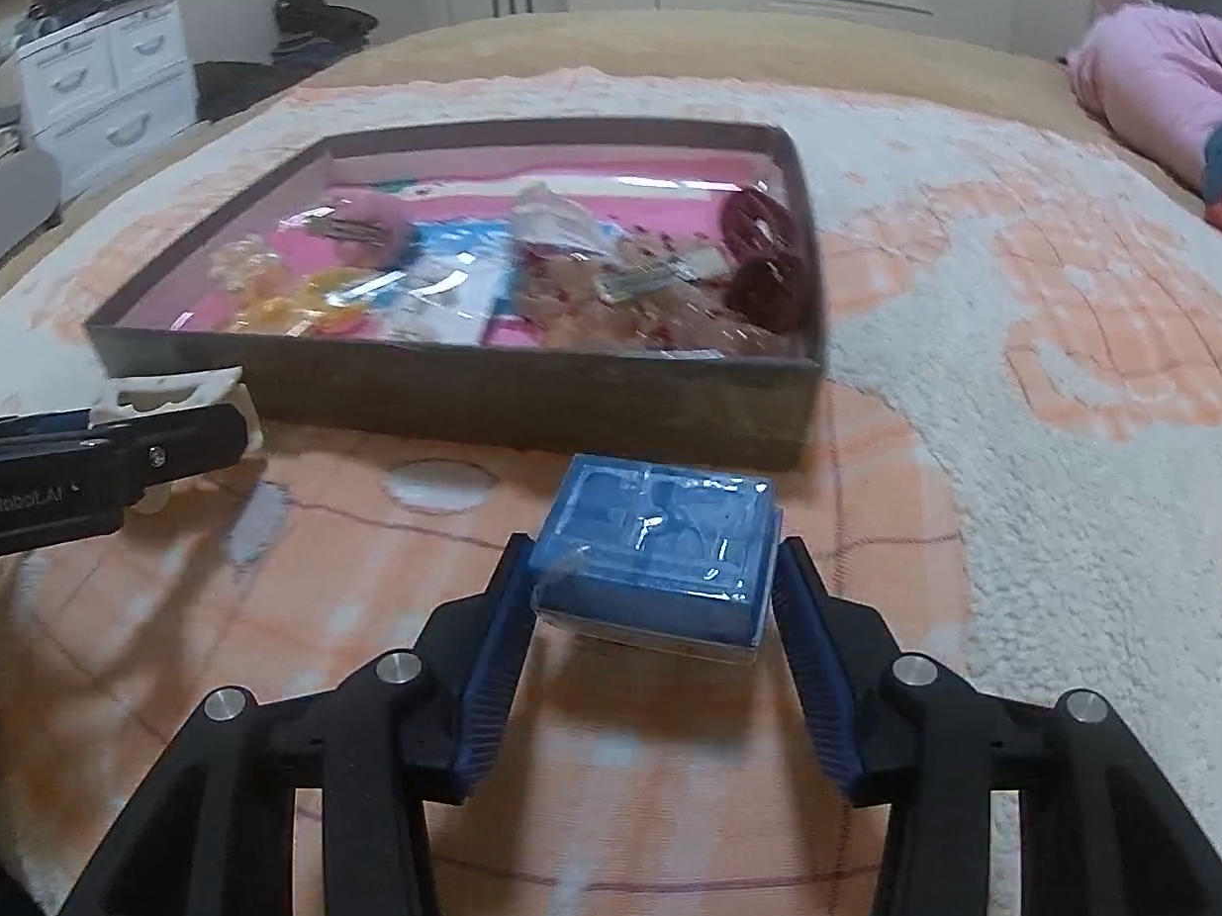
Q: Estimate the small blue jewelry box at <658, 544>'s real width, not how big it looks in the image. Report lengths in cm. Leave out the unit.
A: 4.2
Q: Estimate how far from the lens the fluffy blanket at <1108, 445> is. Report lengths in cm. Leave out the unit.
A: 16.8
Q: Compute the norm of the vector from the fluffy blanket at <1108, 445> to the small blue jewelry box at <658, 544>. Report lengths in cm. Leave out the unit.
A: 16.9
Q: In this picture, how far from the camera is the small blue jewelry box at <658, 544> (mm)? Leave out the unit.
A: 103
